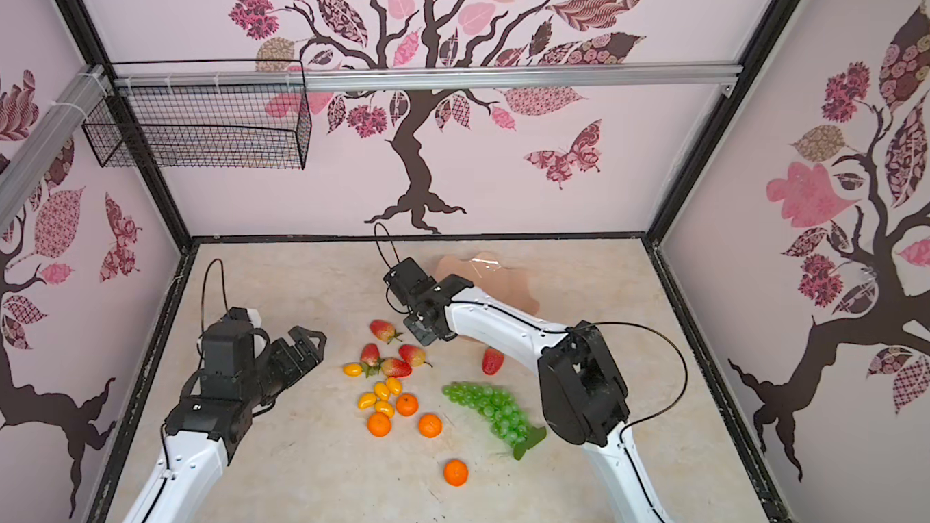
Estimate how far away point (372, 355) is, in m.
0.99
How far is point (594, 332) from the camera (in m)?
0.60
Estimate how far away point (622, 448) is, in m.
0.61
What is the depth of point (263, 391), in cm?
68.6
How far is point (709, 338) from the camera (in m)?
1.10
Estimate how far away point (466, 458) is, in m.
0.89
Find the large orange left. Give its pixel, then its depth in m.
(378, 424), 0.904 m
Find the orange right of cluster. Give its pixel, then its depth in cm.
(430, 426), 89.7 cm
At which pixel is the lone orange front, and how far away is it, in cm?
(456, 472), 84.3 cm
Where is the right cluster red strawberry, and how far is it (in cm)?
(415, 356), 98.9 cm
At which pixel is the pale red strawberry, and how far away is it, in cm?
(394, 367), 97.9 cm
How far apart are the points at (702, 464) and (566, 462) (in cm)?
24.2
